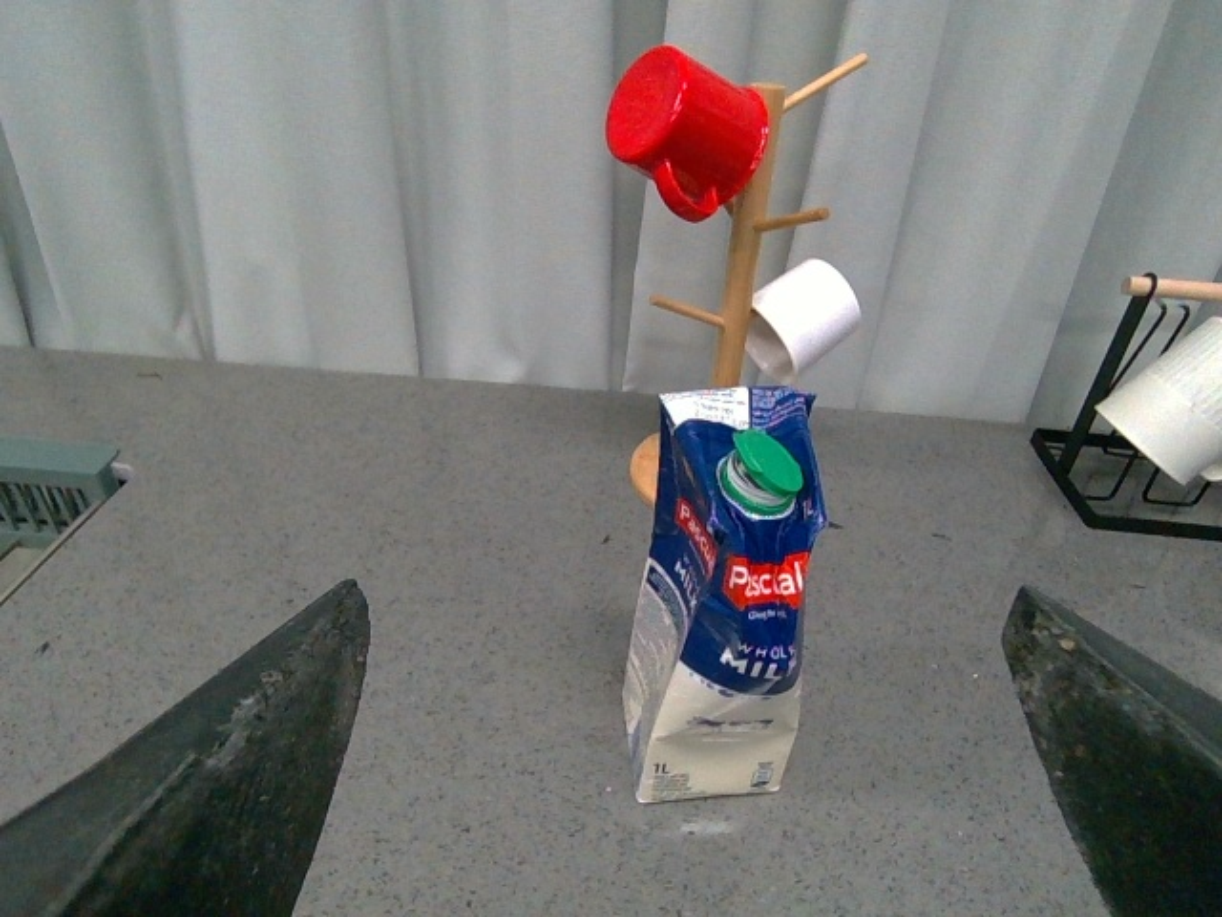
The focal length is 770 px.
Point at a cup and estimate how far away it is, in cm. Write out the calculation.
Position in the image: (690, 128)
Edges: (611, 96), (752, 172)
Size in pixels = sqrt((752 - 611)^2 + (172 - 96)^2) = 160 px
Physical size: about 9.4 cm
Distance from the camera = focal length * physical size / size in pixels = 770 * 9.4 / 160 = 45.2 cm
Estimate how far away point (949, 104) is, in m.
0.588
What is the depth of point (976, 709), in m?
0.445
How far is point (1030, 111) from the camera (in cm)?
58.1
